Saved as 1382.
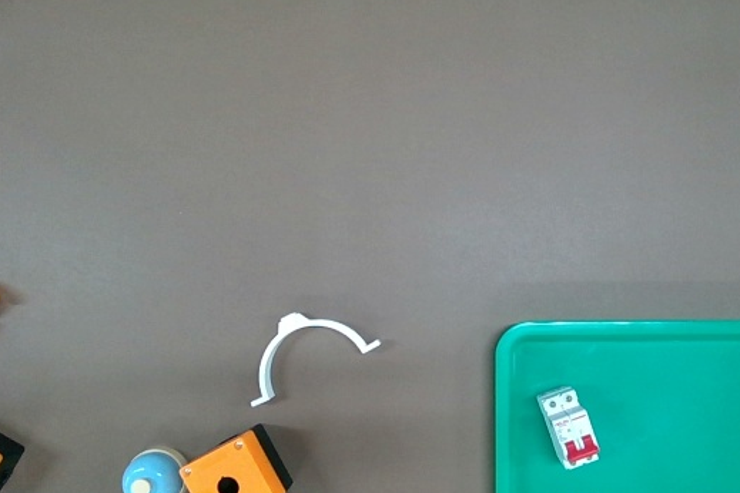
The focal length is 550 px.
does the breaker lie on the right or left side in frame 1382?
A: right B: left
A
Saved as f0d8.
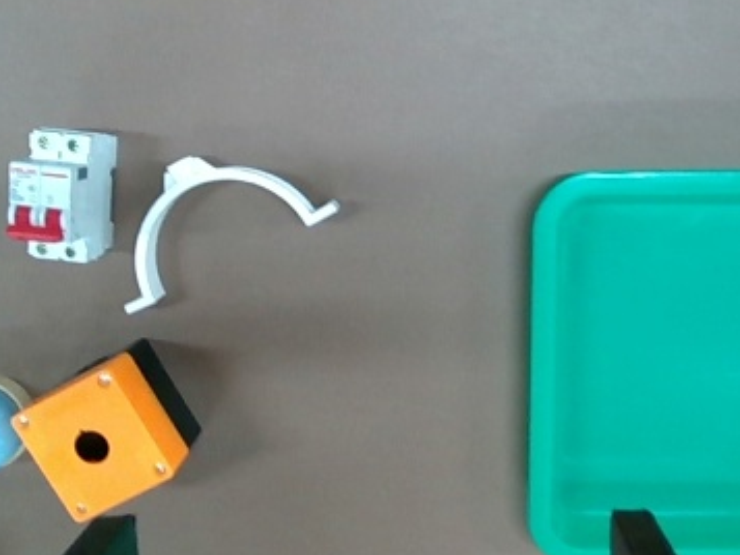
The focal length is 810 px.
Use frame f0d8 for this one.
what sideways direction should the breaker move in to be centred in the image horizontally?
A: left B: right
B
